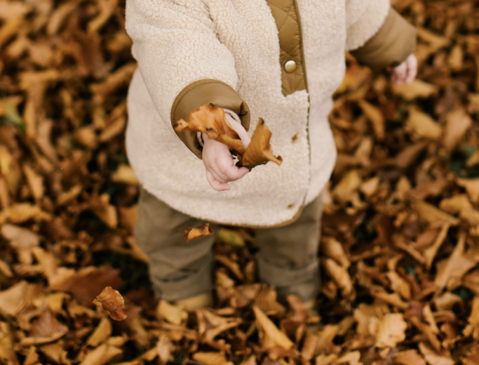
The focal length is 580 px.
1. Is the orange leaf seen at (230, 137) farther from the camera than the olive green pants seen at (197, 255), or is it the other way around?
When the orange leaf seen at (230, 137) and the olive green pants seen at (197, 255) are compared by camera distance, the farther is the olive green pants.
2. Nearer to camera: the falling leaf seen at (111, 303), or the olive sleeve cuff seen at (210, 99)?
Of the falling leaf seen at (111, 303) and the olive sleeve cuff seen at (210, 99), nearest the camera position is the olive sleeve cuff.
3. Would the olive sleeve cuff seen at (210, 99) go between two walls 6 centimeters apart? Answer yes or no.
No.
